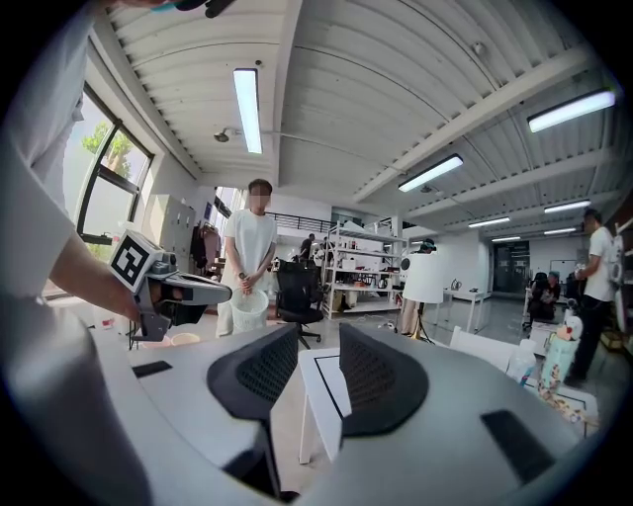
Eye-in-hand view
[request] Need to know if the spot at x=435, y=139 is further from the camera than the spot at x=286, y=187.
1: No 2: Yes
[reply] 1
[request] How far is the spot at x=411, y=281 from me, looking through this camera?
1: 102 cm 2: 51 cm
[reply] 2
[request] I want to know how far the spot at x=202, y=194 is from the camera.
1: 147 cm 2: 70 cm 3: 312 cm 4: 661 cm
[reply] 3
[request] does the spot at x=415, y=130 exceed 77 cm in distance from the camera
1: Yes 2: No
[reply] 1
[request] How far into the scene is the spot at x=292, y=191, counting from the camera?
1: 182 cm 2: 1083 cm 3: 330 cm 4: 598 cm
[reply] 3
[request] Find the distance between the spot at x=409, y=200 and the camera.
1: 343 cm 2: 512 cm
[reply] 1
[request] How much is the distance from the spot at x=435, y=139 to the spot at x=202, y=194?
1: 485 cm 2: 179 cm 3: 295 cm 4: 799 cm
[reply] 1
[request] Give me the direct distance from the spot at x=292, y=191 to the spot at x=411, y=281.
1: 699 cm 2: 333 cm 3: 1470 cm
[reply] 2
